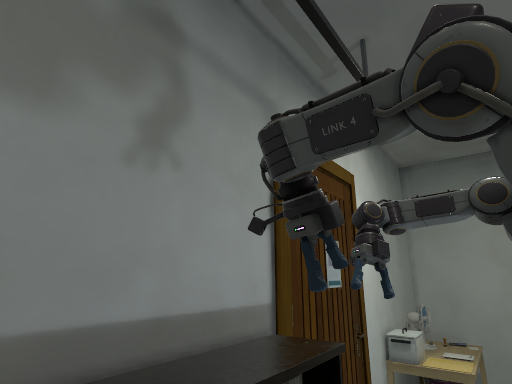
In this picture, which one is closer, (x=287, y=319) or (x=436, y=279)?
(x=287, y=319)

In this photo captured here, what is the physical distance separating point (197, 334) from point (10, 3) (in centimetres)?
108.2

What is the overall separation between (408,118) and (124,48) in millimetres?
1031

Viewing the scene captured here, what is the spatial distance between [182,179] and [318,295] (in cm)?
113.4

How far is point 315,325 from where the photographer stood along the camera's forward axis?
1.753 meters

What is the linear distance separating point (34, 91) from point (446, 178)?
4.109 m

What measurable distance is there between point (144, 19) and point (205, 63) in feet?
0.974

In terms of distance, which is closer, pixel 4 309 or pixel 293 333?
pixel 4 309

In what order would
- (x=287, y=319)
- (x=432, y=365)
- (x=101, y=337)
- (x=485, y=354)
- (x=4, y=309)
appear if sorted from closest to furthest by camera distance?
(x=4, y=309), (x=101, y=337), (x=287, y=319), (x=432, y=365), (x=485, y=354)

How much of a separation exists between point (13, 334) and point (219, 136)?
93.1cm

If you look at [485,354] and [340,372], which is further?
[485,354]

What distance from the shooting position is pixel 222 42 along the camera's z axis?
146.7 centimetres

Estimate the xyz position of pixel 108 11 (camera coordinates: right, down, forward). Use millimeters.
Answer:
(-467, -572, 1004)

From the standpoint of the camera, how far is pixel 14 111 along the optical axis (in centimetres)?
75.5

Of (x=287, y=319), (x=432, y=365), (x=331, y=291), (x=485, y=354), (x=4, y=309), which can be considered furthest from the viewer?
(x=485, y=354)

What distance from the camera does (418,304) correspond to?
12.108 feet

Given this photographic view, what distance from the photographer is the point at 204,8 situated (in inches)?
55.06

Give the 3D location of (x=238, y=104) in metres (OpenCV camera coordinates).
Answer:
(-0.082, -0.412, 1.492)

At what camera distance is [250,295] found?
4.419 ft

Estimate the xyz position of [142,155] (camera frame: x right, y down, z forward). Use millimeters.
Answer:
(-366, -118, 1023)

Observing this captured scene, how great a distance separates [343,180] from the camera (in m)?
2.396

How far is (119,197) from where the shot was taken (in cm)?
93.6

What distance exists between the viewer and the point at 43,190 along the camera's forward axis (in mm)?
778
